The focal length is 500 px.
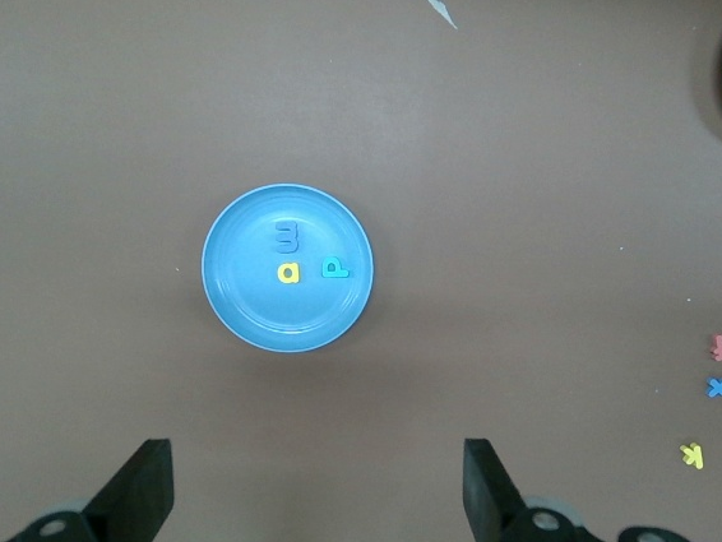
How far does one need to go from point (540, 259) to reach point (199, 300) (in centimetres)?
41.7

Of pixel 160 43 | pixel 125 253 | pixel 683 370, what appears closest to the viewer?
pixel 160 43

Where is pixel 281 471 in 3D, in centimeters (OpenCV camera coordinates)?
(-10.2, 25.6, 63.3)

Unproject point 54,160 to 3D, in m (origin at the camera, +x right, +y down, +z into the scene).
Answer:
(-0.358, -0.129, 0.563)

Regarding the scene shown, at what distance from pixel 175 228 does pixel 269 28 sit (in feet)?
0.836

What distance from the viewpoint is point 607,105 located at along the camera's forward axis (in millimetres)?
579

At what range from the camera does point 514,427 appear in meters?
0.637

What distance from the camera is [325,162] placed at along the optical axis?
0.577m

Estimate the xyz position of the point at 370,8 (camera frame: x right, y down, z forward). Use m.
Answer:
(0.011, -0.298, 0.552)

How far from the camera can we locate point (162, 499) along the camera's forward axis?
0.466 ft

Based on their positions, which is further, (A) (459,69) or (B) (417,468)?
(B) (417,468)

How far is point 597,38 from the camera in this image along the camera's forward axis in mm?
567

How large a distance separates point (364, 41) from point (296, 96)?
99 millimetres

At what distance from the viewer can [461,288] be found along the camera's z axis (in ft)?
1.989

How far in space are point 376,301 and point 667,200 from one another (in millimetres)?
373

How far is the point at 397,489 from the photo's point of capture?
2.110 ft

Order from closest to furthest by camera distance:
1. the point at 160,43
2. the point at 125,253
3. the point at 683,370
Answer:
the point at 160,43 → the point at 125,253 → the point at 683,370

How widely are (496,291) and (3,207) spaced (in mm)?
598

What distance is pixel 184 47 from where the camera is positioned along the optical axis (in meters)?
0.550

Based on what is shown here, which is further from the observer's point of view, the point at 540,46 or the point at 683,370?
the point at 683,370

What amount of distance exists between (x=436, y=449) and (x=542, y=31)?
522 mm

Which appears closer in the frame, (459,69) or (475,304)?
(459,69)

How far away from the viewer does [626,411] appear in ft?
2.101
